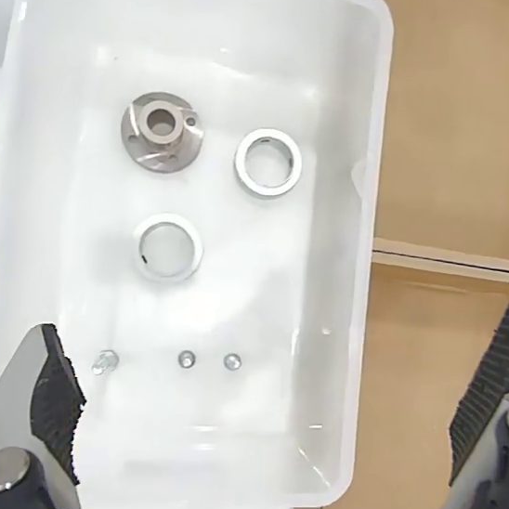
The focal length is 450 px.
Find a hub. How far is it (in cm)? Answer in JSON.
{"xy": [162, 133], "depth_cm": 31.0}
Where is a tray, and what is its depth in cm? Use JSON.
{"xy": [373, 55], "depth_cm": 26.5}
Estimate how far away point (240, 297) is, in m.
0.333
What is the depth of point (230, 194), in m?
0.331
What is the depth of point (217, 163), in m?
0.329
